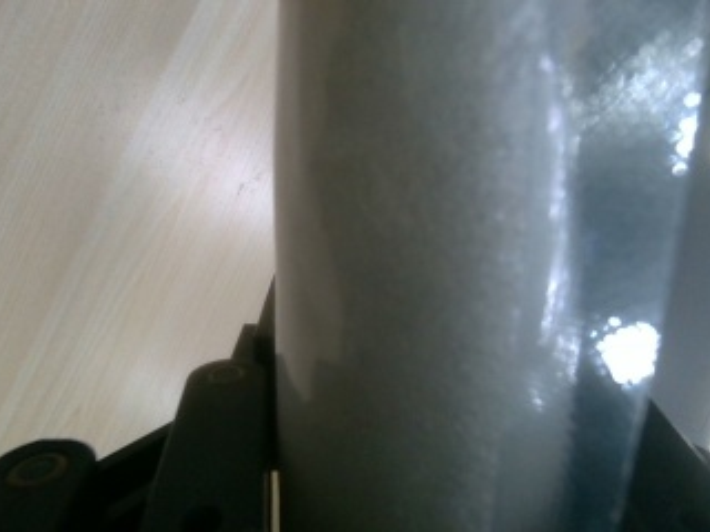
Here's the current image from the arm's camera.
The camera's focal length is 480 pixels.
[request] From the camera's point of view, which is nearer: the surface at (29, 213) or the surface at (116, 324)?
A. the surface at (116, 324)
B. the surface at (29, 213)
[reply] B. the surface at (29, 213)
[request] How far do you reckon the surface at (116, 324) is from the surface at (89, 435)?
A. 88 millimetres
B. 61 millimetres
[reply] A. 88 millimetres
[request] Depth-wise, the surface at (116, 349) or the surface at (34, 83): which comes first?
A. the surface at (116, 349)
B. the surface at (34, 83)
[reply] B. the surface at (34, 83)
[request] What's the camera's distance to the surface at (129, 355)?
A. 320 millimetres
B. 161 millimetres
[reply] A. 320 millimetres
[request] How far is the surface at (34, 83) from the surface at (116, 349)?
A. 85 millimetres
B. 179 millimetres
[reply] B. 179 millimetres
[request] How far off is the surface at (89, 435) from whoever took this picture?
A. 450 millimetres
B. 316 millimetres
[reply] B. 316 millimetres
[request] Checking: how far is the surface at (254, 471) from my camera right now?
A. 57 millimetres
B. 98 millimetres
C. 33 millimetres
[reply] A. 57 millimetres
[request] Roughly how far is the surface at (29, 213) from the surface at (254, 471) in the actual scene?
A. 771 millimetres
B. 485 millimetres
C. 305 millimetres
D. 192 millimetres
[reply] D. 192 millimetres
